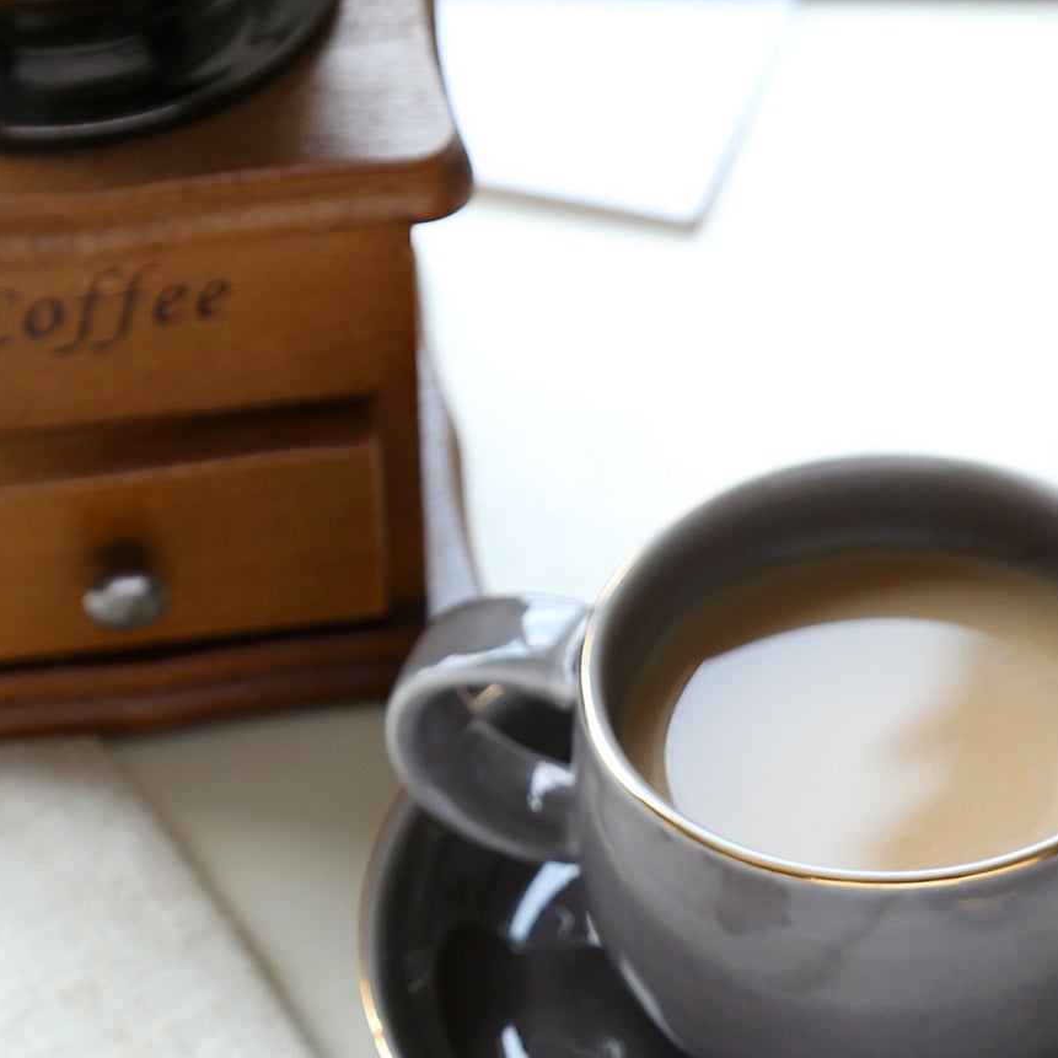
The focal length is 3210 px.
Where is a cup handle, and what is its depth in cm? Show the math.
Pixel: (472, 744)
Edge pixels: (490, 599), (492, 849)
Size in the image = √((492 - 490)² + (849 - 599)²) = 250 px
Real size ≈ 3.5 cm
Depth = focal length · real size / size in the image = 3210 · 3.5 / 250 = 44.9 cm
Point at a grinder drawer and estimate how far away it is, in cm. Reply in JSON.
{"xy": [119, 536], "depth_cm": 50.8}
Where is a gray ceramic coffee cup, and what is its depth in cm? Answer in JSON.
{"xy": [799, 927], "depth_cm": 40.1}
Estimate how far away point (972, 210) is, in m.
0.636
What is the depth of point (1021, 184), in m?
0.643
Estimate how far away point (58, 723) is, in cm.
52.4
